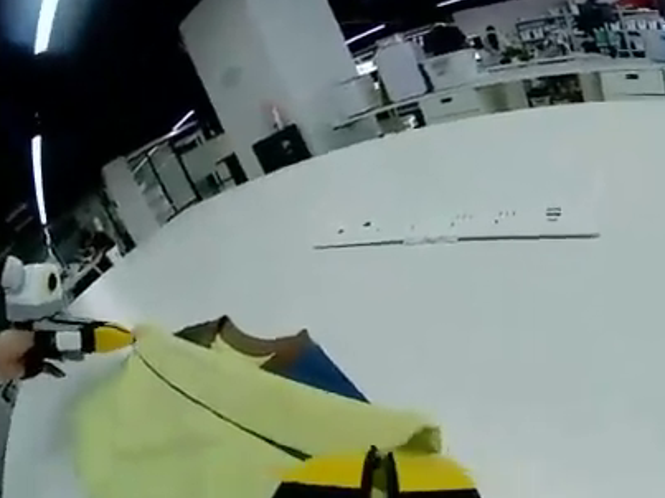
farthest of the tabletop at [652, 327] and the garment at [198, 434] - The garment
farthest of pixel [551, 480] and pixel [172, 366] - Pixel [172, 366]
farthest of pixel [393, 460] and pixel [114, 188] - Pixel [114, 188]
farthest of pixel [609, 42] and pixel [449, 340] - Pixel [609, 42]
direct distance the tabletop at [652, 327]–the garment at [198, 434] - 25.9 cm
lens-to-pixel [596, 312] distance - 14.6 cm
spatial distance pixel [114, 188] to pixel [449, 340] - 637.1 cm
